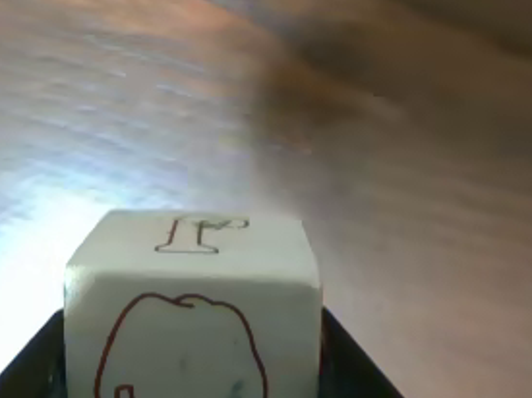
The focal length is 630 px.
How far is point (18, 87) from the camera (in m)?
0.155
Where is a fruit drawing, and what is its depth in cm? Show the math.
Pixel: (180, 389)
Opposite edges: (95, 388), (267, 388)
Size in pixels = 267 - 95 = 172 px
True size ≈ 2.1 cm
Distance = focal length · true size / size in pixels = 630 · 2.1 / 172 = 7.7 cm
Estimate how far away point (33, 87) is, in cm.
15.5
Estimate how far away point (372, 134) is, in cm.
14.3
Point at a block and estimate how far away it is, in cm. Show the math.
Pixel: (194, 283)
Opposite edges: (66, 346), (320, 346)
Size in pixels = 320 - 66 = 254 px
True size ≈ 3.0 cm
Distance = focal length · true size / size in pixels = 630 · 3.0 / 254 = 7.4 cm
